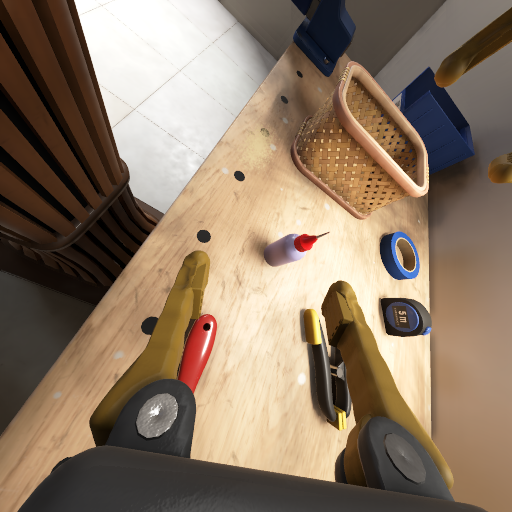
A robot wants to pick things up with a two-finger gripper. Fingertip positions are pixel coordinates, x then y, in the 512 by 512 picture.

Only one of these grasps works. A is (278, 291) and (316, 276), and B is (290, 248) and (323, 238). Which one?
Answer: B

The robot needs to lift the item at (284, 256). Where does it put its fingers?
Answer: [[290, 229], [322, 257]]

